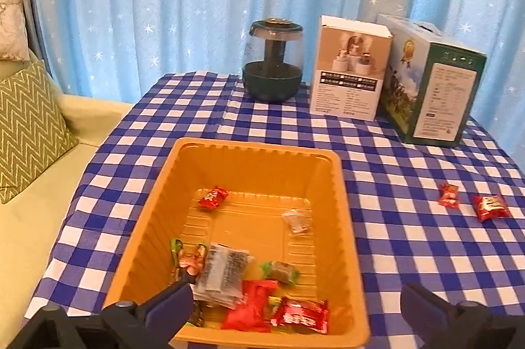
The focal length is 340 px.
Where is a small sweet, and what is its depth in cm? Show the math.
Position in the image: (216, 195)
Endpoints: (204, 208), (223, 189)
Size in the image = √((223 − 204)² + (208 − 189)²) = 27 px
Physical size ≈ 3.4 cm
Depth = focal length × physical size ÷ size in the image = 340 × 3.4 ÷ 27 = 42.8 cm
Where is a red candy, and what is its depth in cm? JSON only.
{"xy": [488, 207], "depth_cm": 45.9}
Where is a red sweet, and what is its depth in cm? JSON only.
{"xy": [448, 191], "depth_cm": 48.5}
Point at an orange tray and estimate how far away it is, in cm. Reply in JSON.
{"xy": [269, 181], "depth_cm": 44.3}
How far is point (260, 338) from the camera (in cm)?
23.6
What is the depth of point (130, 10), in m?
0.875
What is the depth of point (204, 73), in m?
0.760
